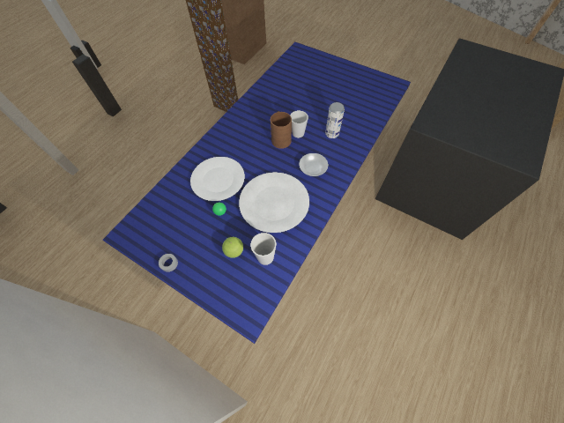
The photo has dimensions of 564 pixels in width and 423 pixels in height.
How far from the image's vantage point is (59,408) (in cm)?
39.0

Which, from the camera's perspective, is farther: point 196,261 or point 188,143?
point 188,143

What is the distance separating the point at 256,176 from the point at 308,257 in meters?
0.885

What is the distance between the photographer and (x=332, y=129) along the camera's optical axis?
1.109 m

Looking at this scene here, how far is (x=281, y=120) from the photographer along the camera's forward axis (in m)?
1.104

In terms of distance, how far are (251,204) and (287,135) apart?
29.2 cm

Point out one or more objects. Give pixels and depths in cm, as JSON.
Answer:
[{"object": "mug", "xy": [281, 133], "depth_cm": 106.2}, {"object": "cup", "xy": [263, 248], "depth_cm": 91.7}]

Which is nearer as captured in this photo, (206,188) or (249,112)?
(206,188)

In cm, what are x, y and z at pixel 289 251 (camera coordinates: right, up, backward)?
(2.3, -12.5, -93.0)

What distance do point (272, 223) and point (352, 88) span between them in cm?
73.5

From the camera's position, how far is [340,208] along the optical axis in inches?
77.14

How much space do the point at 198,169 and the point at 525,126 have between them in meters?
1.520

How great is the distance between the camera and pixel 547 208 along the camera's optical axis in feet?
6.363

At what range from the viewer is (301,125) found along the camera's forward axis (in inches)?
42.97

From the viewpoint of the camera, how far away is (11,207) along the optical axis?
1.995m

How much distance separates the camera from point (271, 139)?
112.6 cm

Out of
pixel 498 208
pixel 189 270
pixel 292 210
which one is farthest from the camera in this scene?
pixel 498 208

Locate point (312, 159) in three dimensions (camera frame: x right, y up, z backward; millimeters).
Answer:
(111, 189, -1093)
